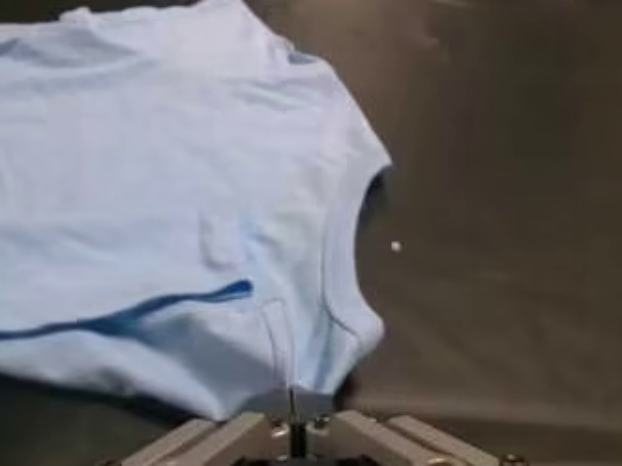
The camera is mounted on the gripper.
[request] Compared with pixel <555, 436>, is pixel <411, 115> farther from the camera?
A. Yes B. No
[reply] A
[request] What distance is pixel <370, 358> from the camera at?
A. 14 cm B. 131 cm C. 62 cm D. 29 cm
[reply] D
[request] What depth does the camera see pixel <611, 423> at?
A. 28 cm B. 51 cm
[reply] A
[request] What distance separates pixel <223, 296> from the camera?
A. 45 cm B. 18 cm C. 72 cm D. 28 cm
[reply] D
